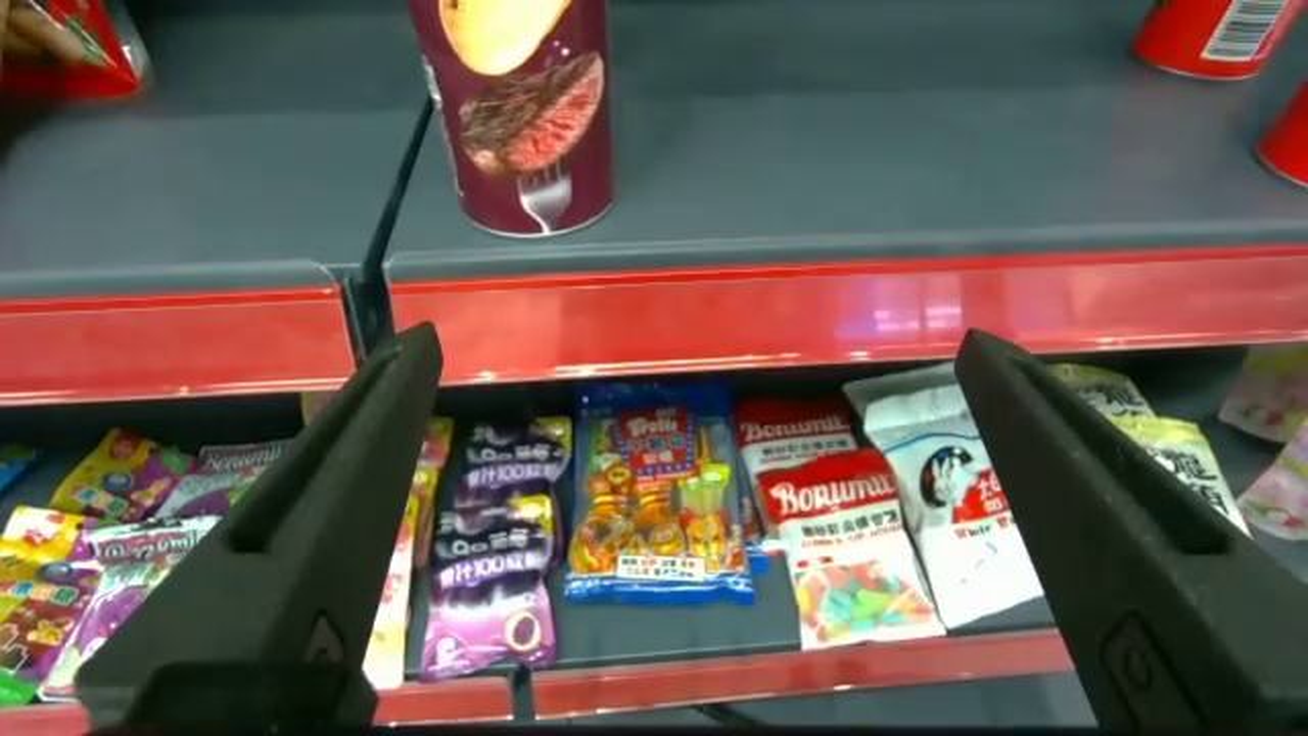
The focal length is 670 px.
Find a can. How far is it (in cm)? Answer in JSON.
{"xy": [516, 52], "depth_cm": 21.4}
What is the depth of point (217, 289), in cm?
24.6
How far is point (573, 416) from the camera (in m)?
0.692
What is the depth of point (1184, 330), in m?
0.274
